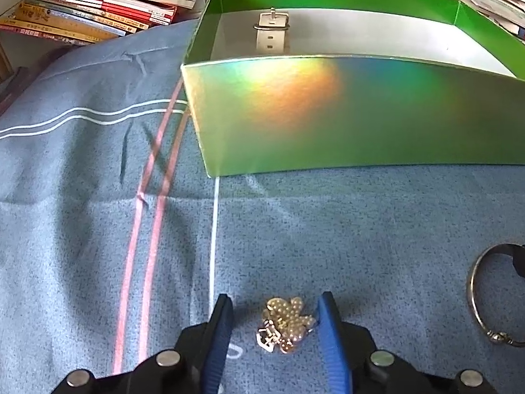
Comparing how far the small gold beaded flower brooch at (285, 324) and the blue striped cloth at (26, 227) are from the camera, the nearer is the small gold beaded flower brooch.
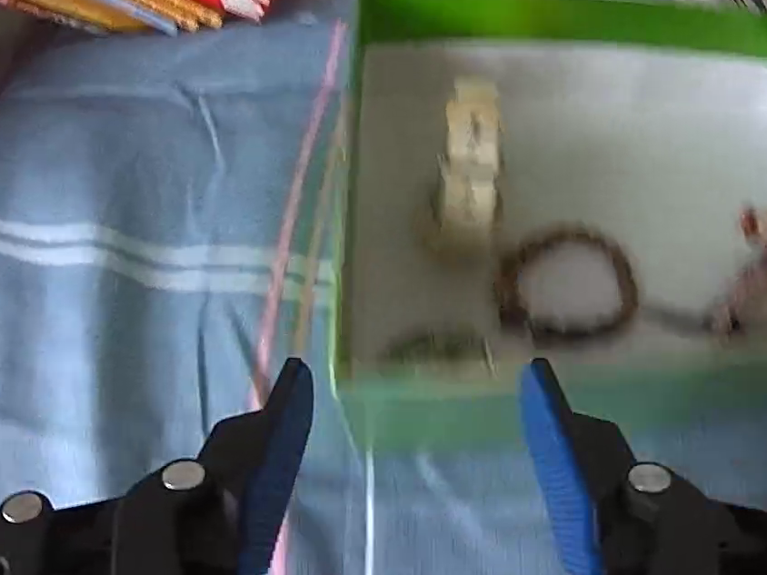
Comparing how far the cream-strapped wristwatch at (471, 162) and the tabletop at (69, 234) are from the camera, the nearer is the cream-strapped wristwatch.
